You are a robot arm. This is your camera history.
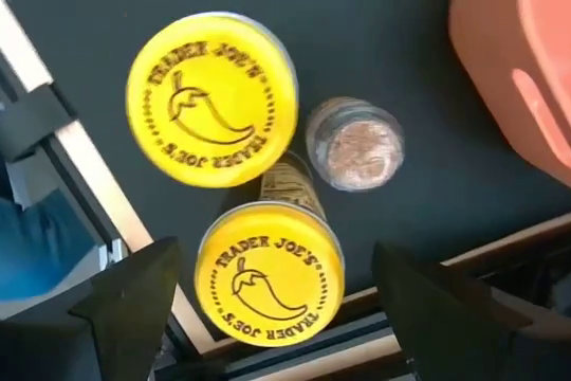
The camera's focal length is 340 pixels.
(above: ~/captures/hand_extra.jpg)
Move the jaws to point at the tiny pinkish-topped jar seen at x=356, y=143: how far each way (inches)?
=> 1.4 to the right, 1.0 up
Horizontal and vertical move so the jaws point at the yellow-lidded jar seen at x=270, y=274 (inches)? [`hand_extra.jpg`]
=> 0.1 to the left, 0.2 down
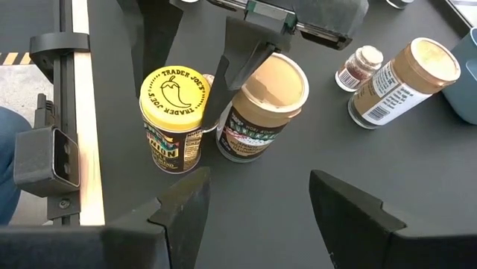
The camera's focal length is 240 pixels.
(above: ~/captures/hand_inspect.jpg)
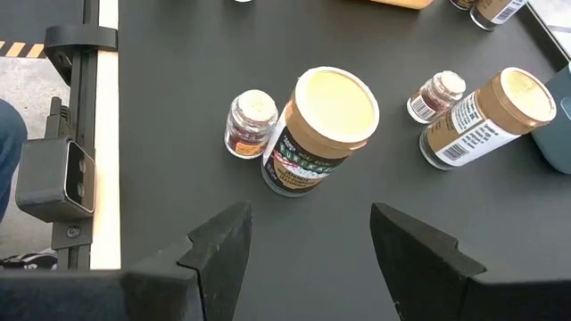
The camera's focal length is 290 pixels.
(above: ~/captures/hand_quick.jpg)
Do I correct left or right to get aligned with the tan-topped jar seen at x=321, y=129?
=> right
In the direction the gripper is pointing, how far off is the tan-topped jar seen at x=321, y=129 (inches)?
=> 2.8
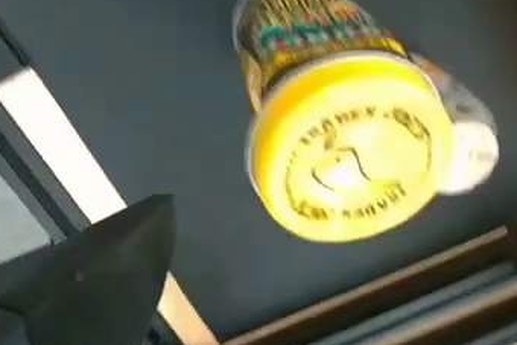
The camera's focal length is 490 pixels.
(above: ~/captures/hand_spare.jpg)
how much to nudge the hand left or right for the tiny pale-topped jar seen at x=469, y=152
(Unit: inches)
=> 2.0 to the right
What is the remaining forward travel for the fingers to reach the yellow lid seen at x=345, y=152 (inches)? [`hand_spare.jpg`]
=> 0.4
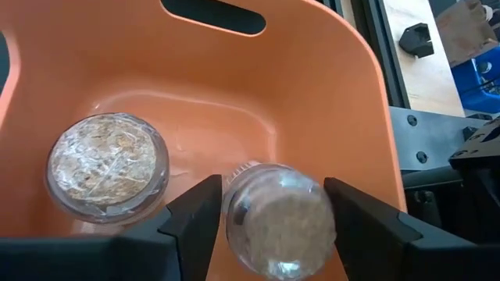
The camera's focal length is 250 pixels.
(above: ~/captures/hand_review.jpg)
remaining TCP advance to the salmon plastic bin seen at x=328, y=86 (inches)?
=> 1.4
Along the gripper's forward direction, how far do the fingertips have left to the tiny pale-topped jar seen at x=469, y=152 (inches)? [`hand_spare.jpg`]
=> 2.7
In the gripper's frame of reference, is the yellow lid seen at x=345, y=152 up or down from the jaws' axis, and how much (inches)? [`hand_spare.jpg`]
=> 0.4 up
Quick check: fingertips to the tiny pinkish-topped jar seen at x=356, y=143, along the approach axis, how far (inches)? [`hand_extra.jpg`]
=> 1.7
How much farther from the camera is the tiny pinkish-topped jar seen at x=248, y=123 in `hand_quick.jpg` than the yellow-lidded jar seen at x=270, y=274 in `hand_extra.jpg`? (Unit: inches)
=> 4.7
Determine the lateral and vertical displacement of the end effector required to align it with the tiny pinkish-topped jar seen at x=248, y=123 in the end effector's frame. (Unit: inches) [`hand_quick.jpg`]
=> 1.6 to the left, 0.2 up
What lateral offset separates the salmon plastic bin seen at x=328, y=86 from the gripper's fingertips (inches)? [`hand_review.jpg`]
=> 1.1 to the right
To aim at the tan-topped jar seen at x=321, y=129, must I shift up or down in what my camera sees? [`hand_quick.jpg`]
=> up
